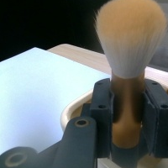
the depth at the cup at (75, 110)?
approximately 135 mm
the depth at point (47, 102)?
approximately 332 mm
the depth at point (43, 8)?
approximately 1400 mm
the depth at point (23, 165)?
approximately 57 mm
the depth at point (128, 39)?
approximately 64 mm
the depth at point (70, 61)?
approximately 454 mm
